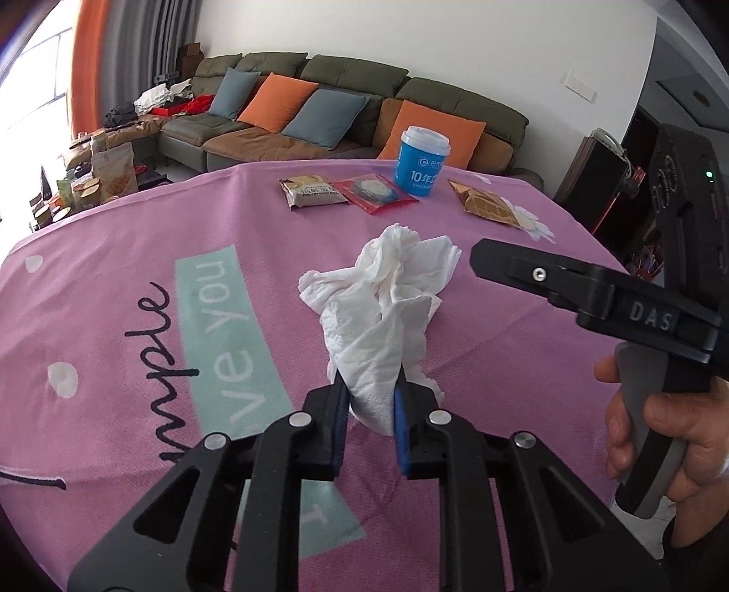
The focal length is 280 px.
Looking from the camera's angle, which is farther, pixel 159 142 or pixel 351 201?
pixel 159 142

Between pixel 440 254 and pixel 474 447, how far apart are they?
15.1 cm

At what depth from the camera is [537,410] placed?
0.148 meters

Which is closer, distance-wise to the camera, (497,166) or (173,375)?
(173,375)

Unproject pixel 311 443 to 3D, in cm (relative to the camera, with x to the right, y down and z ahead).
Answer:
(-1.5, 4.1, 6.9)

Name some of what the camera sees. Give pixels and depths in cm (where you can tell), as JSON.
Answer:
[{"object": "crumpled tissue", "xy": [387, 301]}, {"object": "pink tablecloth", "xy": [137, 237], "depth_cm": 16.9}]

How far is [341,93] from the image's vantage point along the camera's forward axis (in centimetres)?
122.2

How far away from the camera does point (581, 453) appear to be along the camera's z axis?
12.7 centimetres

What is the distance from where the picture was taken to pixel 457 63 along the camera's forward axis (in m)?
1.128

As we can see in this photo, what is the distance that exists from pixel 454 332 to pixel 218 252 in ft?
0.573

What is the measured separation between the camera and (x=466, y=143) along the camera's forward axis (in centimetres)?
106.1

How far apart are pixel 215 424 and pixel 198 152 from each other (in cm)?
173.3

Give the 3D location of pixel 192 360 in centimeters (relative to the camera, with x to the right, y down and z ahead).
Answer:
(-9.2, 3.5, 12.3)

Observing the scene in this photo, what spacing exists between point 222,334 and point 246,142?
1.420 meters

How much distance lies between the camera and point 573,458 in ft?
0.407

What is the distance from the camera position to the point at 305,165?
0.937 ft

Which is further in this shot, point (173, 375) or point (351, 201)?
point (351, 201)

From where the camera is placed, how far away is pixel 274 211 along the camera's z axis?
0.223m
